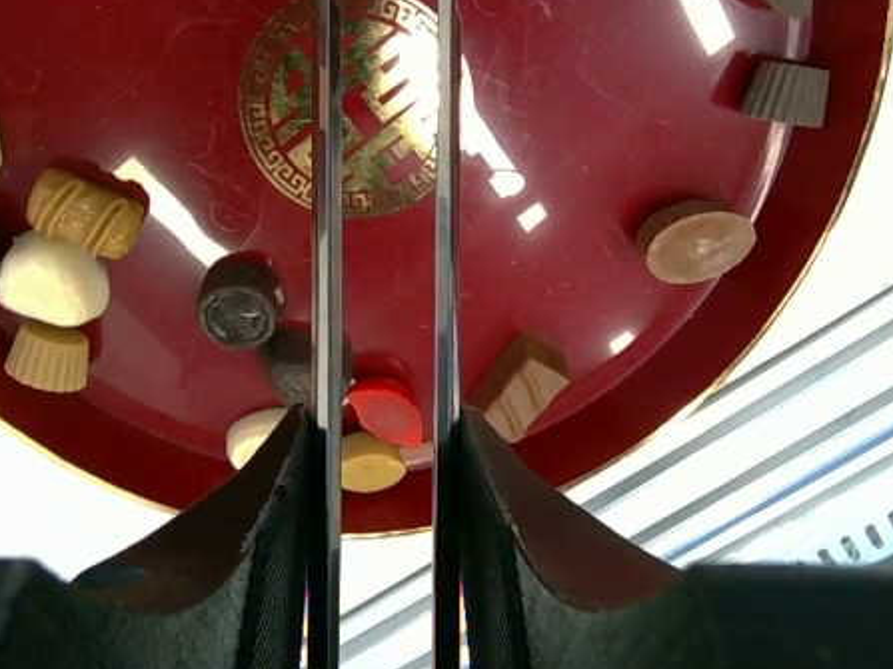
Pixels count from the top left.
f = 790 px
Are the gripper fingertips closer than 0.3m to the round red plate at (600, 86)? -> yes
